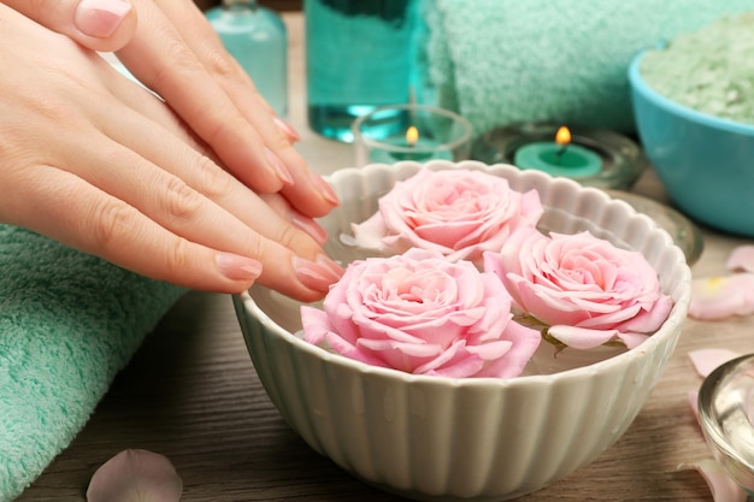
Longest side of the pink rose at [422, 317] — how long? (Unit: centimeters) approx. 6.9 centimeters
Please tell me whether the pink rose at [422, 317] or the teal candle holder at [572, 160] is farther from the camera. the teal candle holder
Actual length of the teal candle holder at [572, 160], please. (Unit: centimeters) approx. 8.4 centimeters
